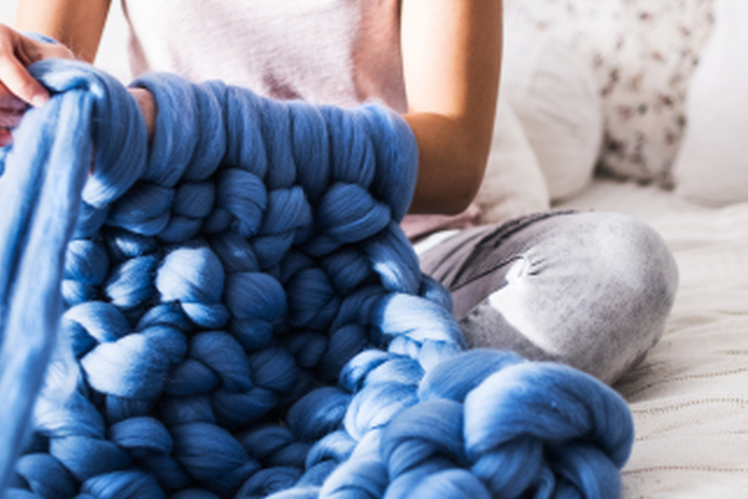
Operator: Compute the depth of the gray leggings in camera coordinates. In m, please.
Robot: roughly 1.079 m
